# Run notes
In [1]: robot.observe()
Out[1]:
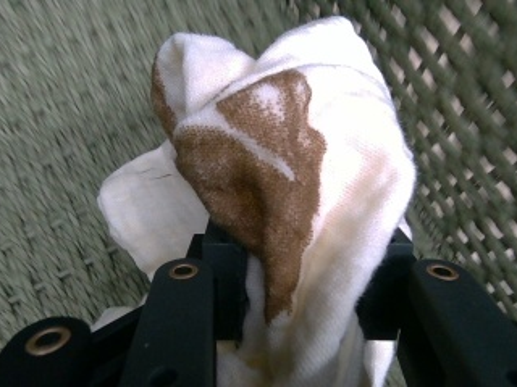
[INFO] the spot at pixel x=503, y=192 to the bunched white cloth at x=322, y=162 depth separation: 5 cm
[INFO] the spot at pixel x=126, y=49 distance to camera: 18 cm
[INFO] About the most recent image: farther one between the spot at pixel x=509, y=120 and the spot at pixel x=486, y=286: the spot at pixel x=486, y=286
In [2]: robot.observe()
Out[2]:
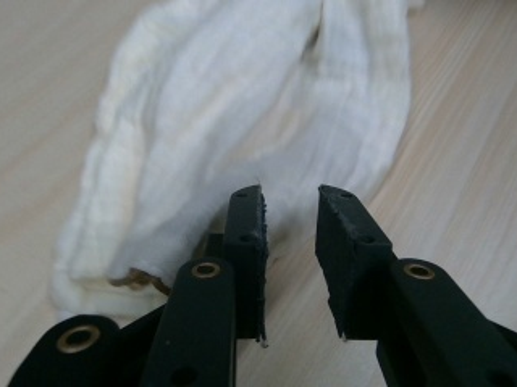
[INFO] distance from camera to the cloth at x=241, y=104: 19 cm
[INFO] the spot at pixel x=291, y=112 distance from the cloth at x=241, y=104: 3 cm
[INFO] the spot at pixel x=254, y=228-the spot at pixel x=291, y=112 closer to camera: the spot at pixel x=254, y=228
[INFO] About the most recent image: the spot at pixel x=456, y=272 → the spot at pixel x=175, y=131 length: 15 cm
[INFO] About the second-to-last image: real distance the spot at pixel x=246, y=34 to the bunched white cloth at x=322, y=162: 14 cm
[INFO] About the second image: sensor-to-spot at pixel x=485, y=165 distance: 18 cm
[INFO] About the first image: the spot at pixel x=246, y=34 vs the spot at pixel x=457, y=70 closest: the spot at pixel x=457, y=70
